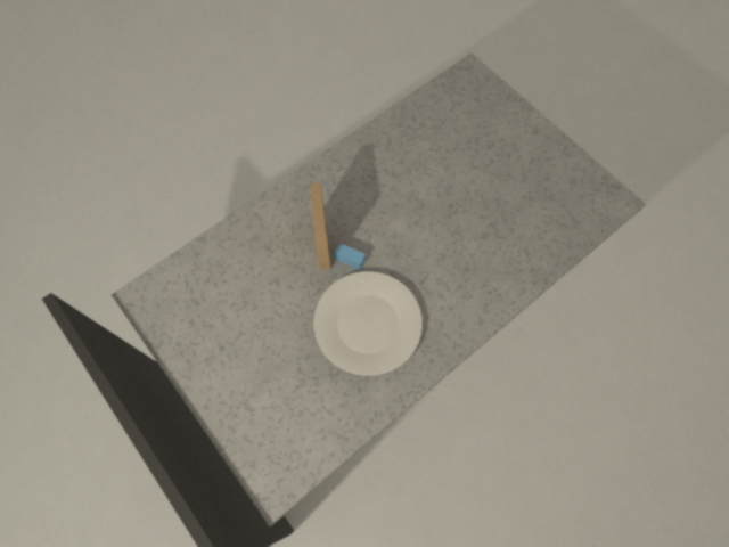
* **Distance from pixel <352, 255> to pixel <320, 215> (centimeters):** 14 centimeters
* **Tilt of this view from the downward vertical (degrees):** 22 degrees
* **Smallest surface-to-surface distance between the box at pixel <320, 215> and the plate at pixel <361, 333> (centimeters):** 4 centimeters
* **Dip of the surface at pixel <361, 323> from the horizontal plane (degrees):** 0 degrees
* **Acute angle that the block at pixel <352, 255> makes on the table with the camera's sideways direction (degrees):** 26 degrees
